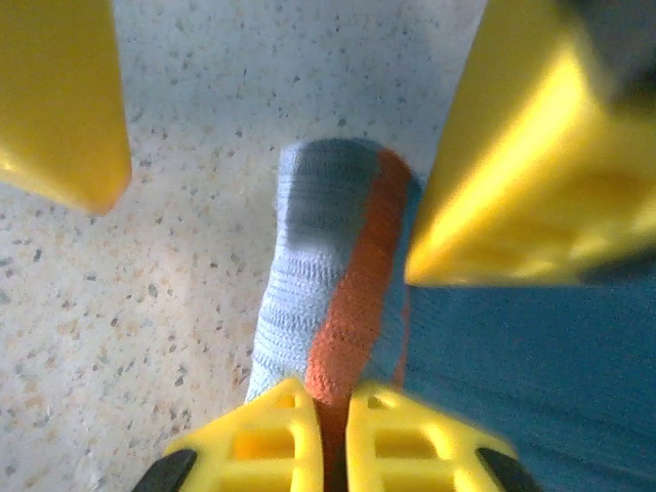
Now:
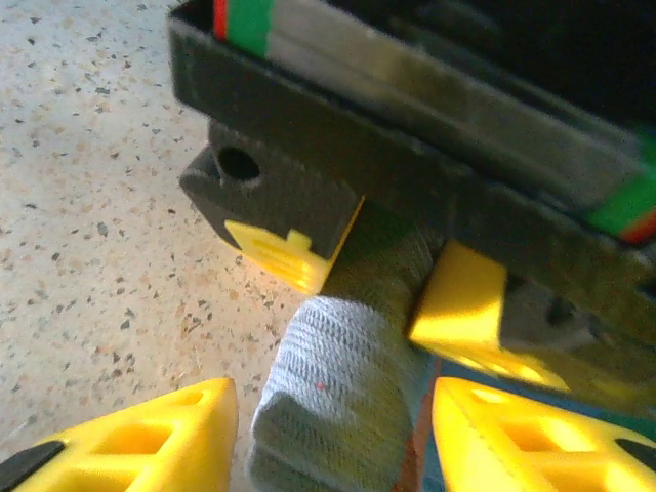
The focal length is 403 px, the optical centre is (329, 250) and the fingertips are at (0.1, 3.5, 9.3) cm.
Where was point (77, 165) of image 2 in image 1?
[127, 235]
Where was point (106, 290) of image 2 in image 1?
[159, 349]
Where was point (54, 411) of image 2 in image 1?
[120, 472]
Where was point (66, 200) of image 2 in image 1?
[120, 268]
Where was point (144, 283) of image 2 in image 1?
[193, 338]
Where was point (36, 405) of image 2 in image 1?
[104, 467]
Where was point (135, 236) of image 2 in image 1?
[183, 293]
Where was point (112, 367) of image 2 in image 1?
[170, 425]
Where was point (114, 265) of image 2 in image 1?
[165, 324]
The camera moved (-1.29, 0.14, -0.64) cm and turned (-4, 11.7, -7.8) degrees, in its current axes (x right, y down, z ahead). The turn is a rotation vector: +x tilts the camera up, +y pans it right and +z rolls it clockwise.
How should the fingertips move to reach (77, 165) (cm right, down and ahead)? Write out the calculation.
In image 1: (127, 235)
Lens distortion: small
Corrected for the turn = (127, 235) rotated by (4, -11.7, 7.8) degrees = (15, 165)
Shift in x = 15 - 77 = -62 px
Pixels from centre = 15 - 329 = -314 px
Depth = (focal length * move right - pixels from centre * move ahead) / shift = (403 * (-1.29) - (-314) * (-0.64)) / (-62) = (-519.87 - 200.96) / (-62) = -720.83 / (-62) = 11.6 cm
Right of the camera ~ -7.4 cm
Down from the camera ~ -2.5 cm
From the fingertips = (right, down, depth) - fingertips = (-7.4, -2.5, 11.6) - (0.1, 3.5, 9.3) = (-7.5, -6.0, 2.3) cm
Would the fingertips close on that exact spot? no
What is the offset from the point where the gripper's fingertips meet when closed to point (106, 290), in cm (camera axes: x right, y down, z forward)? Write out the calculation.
In image 1: (159, 349)
Lens distortion: small
Corrected for the turn = (159, 349) rotated by (4, -11.7, 7.8) degrees = (43, 297)
Shift in x = 43 - 106 = -63 px
Pixels from centre = 43 - 329 = -286 px
Depth = (focal length * move right - pixels from centre * move ahead) / shift = (403 * (-1.29) - (-286) * (-0.64)) / (-63) = (-519.87 - 183.04) / (-63) = -702.91 / (-63) = 11.2 cm
Right of the camera = (x - centre x) * depth / focal length = (106 - 329) * 11.2 / 403 = -6.2 cm
Down from the camera = (y - centre y) * depth / focal length = (290 - 250) * 11.2 / 403 = 1.1 cm
From the fingertips = (right, down, depth) - fingertips = (-6.2, 1.1, 11.2) - (0.1, 3.5, 9.3) = (-6.3, -2.4, 1.9) cm
Would the fingertips close on that exact spot? no
